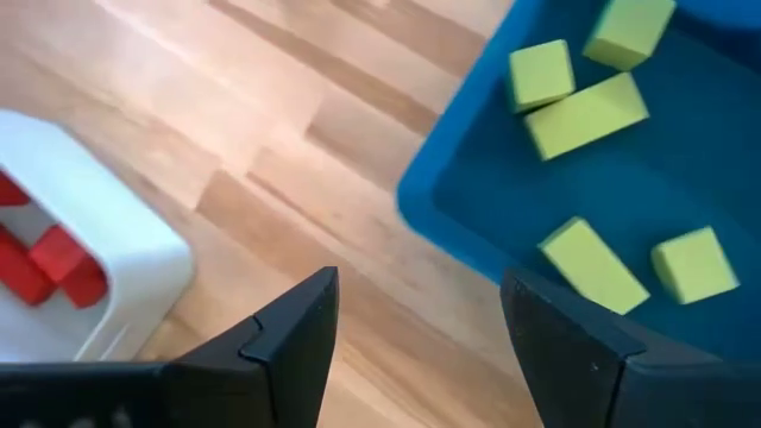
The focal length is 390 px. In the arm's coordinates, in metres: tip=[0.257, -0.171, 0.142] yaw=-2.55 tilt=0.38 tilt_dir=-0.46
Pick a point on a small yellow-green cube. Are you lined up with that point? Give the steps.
Small yellow-green cube: pixel (540, 63)
Spot straight below the gripper: (442, 248)
Gap right in the image ≈ 0.051 m
Gap up in the image ≈ 0.099 m
Image right, in the arm's axes = (cos(yaw), sin(yaw)) = (cos(-2.55), sin(-2.55)) = (-0.830, -0.558)
Image up, in the arm's axes = (-sin(yaw), cos(yaw)) = (0.558, -0.830)
Move = gap right · image right + gap up · image up = 0.051 · (-0.830, -0.558) + 0.099 · (0.558, -0.830) = (0.013, -0.111) m
Target = tip + move = (0.257, -0.171) + (0.013, -0.111) = (0.270, -0.282) m
Length of the move = √(0.013² + (-0.111)²) = 0.112 m
Lined up (within 0.02 m)? 0.112 ≥ 0.02, so no
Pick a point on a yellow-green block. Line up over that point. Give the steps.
Yellow-green block: pixel (693, 268)
Spot straight below the gripper: (442, 248)
Gap right in the image ≈ 0.141 m
Gap up in the image ≈ -0.014 m
Image right, in the arm's axes = (cos(yaw), sin(yaw)) = (cos(-2.55), sin(-2.55)) = (-0.830, -0.558)
Image up, in the arm's axes = (-sin(yaw), cos(yaw)) = (0.558, -0.830)
Move = gap right · image right + gap up · image up = 0.141 · (-0.830, -0.558) + (-0.014) · (0.558, -0.830) = (-0.125, -0.067) m
Target = tip + move = (0.257, -0.171) + (-0.125, -0.067) = (0.132, -0.238) m
Length of the move = √((-0.125)² + (-0.067)²) = 0.142 m
Already lined up (within 0.02 m)? 0.142 ≥ 0.02, so no
